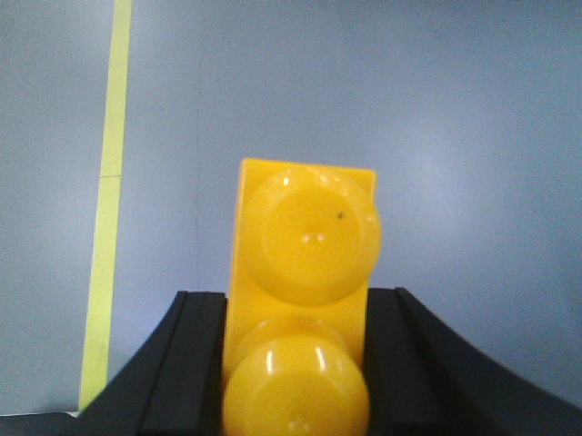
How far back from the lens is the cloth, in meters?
I can't tell, because I don't see any cloth.
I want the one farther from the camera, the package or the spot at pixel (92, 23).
I can't spot any package.
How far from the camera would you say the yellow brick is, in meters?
0.09 m
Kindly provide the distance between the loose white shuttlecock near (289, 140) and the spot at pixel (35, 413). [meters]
I don't see any loose white shuttlecock in this image.
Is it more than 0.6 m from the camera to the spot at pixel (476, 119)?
yes
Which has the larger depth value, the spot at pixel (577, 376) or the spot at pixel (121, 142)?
the spot at pixel (121, 142)
